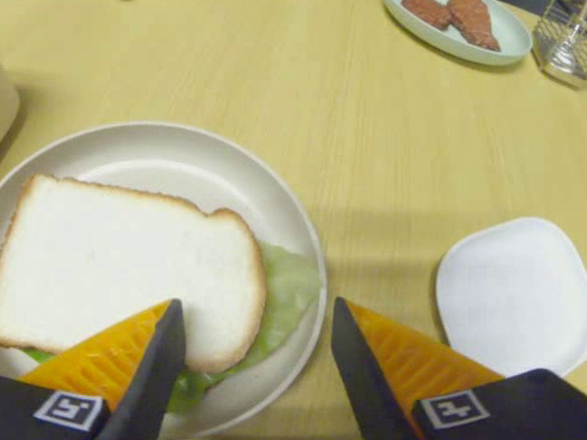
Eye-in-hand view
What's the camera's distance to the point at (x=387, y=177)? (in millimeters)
About 272 mm.

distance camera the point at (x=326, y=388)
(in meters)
It's roughly 0.192 m from the lens.

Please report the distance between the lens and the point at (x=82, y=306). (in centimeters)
Somewhere near 16.1 cm.

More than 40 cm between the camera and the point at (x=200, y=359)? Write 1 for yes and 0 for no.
0

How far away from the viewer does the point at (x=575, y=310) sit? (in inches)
Roughly 9.0 in from the viewpoint.

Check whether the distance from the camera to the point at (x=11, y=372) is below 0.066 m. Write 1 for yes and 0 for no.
0

